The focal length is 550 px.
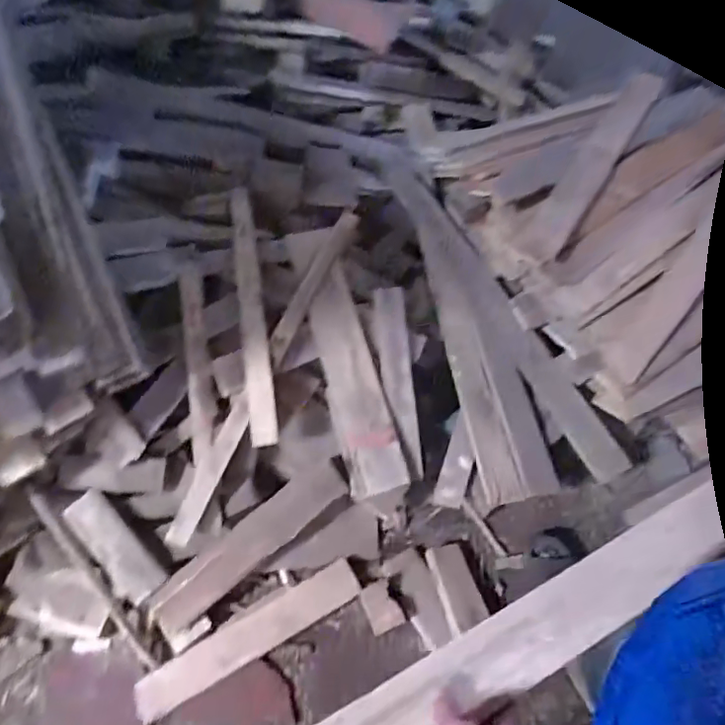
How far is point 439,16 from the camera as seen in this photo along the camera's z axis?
1704 mm

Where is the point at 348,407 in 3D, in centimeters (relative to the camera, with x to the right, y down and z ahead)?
(-3.3, 10.4, 128.3)

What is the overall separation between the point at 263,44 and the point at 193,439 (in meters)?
1.161

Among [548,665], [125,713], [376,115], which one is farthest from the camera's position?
[376,115]

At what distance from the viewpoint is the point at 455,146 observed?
4.869ft

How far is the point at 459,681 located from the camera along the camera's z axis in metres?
0.587

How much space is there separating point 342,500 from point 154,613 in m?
0.483

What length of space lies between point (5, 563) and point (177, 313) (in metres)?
0.682

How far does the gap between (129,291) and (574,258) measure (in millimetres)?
1105

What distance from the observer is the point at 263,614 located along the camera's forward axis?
1261mm

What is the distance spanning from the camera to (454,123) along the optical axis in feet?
5.977

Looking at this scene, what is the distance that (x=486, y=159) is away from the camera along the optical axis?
4.847ft

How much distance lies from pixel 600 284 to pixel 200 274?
0.996 m

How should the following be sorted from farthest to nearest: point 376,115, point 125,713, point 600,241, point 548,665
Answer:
point 376,115 > point 600,241 > point 125,713 > point 548,665

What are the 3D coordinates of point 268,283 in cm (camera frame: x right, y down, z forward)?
(-25.0, -20.8, 146.4)

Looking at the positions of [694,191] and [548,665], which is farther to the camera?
[694,191]

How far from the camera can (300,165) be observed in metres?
1.503

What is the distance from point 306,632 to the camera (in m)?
1.280

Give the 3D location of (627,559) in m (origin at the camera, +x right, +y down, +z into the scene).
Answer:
(0.323, 0.240, 0.674)

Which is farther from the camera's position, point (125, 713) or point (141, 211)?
point (141, 211)

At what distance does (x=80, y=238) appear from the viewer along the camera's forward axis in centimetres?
126.3

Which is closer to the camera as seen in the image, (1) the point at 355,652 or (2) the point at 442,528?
(1) the point at 355,652

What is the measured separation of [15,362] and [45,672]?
2.372 feet
